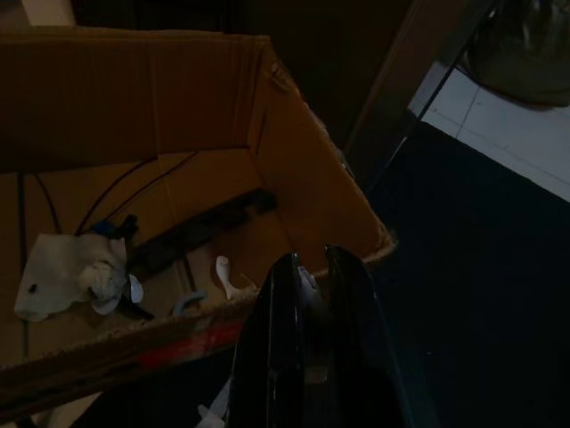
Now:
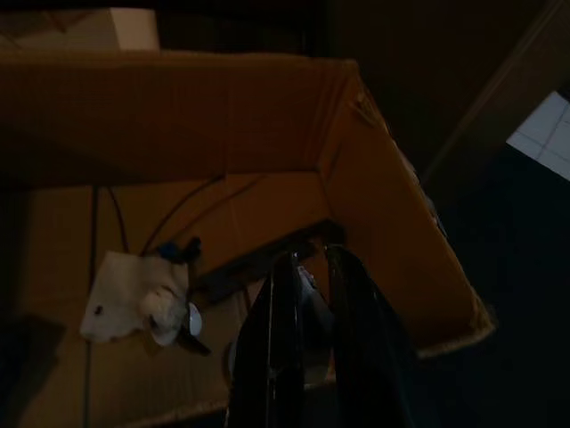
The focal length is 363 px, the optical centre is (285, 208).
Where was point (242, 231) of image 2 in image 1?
[178, 205]
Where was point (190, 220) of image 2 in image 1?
[124, 199]
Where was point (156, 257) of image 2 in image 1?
[91, 234]
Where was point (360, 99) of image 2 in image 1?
[274, 69]
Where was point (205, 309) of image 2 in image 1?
[146, 280]
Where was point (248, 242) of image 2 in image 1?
[185, 215]
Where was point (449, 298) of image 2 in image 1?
[359, 229]
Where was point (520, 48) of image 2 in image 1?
[409, 21]
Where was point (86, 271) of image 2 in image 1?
[17, 254]
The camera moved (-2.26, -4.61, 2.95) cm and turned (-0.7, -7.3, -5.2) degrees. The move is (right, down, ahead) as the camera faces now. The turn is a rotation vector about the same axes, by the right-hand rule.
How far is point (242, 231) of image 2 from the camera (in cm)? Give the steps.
Same point in image 1: (178, 205)
Lens distortion: small
Without the rotation = (178, 205) rotated by (0.7, 7.3, 5.2) degrees = (227, 193)
Disparity in y = 193 - 231 = -38 px
Pixels from centre = 193 - 208 = -15 px
Depth = (focal length * move down - pixels from centre * move ahead) / disparity = (363 * (-4.61) - (-15) * 2.95) / (-38) = (-1673.43 - (-44.25)) / (-38) = -1629.18 / (-38) = 42.9 cm
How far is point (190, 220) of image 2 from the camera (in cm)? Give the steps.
Same point in image 1: (124, 199)
Lens distortion: small
Without the rotation = (124, 199) rotated by (0.7, 7.3, 5.2) degrees = (178, 183)
Disparity in y = 183 - 220 = -37 px
Pixels from centre = 183 - 208 = -25 px
Depth = (focal length * move down - pixels from centre * move ahead) / disparity = (363 * (-4.61) - (-25) * 2.95) / (-37) = (-1673.43 - (-73.75)) / (-37) = -1599.68 / (-37) = 43.2 cm
